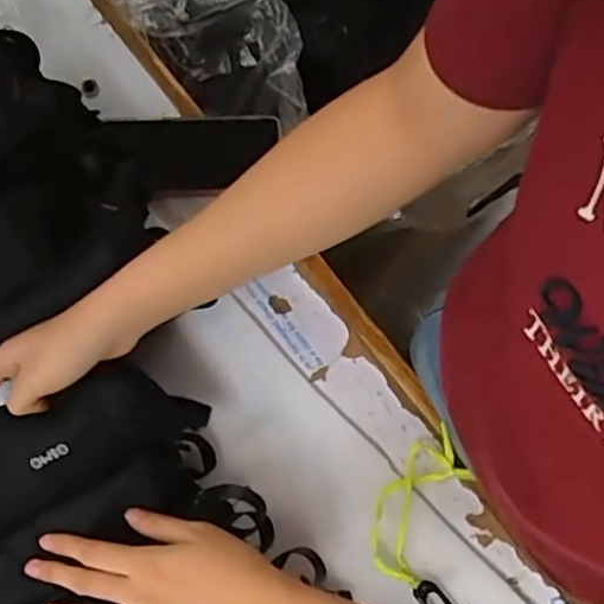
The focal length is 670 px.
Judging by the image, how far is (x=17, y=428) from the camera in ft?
1.417

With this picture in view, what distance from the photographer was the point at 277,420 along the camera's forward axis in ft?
1.801

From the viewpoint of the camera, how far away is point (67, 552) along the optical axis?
41.8cm

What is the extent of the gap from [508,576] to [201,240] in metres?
0.354

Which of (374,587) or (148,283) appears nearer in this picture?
(148,283)

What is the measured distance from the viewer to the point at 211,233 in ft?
1.378

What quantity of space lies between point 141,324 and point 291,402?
166mm

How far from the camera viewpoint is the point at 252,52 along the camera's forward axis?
0.985 meters

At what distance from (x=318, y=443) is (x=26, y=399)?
0.235m

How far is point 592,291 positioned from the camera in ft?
0.850

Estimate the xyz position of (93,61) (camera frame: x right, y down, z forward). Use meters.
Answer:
(-0.201, -0.227, 0.649)

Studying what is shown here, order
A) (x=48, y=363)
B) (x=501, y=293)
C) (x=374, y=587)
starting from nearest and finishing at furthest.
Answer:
(x=501, y=293) → (x=48, y=363) → (x=374, y=587)

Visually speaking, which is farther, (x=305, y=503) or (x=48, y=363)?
(x=305, y=503)

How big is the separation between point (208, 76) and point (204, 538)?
72.0cm

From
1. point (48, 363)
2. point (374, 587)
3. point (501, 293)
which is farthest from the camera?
point (374, 587)

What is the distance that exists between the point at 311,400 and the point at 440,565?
0.165 metres

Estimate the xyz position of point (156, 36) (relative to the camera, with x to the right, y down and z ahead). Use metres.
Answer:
(-0.196, -0.345, 0.913)

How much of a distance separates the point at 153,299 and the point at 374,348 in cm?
22.2

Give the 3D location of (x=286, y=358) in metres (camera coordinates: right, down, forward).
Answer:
(-0.015, 0.050, 0.572)

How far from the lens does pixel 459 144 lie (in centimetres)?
38.9

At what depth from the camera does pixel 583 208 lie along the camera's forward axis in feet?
0.853

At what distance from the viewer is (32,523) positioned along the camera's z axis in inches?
16.83

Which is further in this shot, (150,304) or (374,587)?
(374,587)
